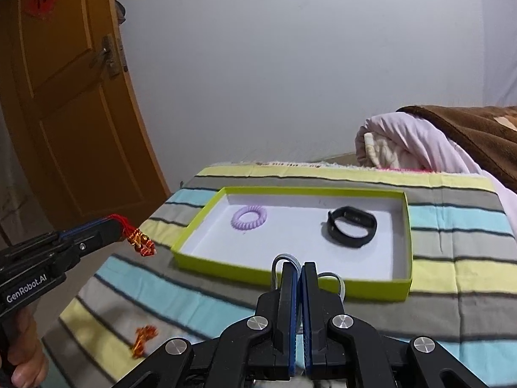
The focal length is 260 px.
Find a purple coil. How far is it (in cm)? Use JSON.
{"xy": [242, 225], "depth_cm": 36.8}
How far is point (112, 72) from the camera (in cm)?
74.4
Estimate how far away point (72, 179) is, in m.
1.010
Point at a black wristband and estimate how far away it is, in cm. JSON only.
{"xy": [357, 217], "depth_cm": 33.3}
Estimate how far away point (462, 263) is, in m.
0.251
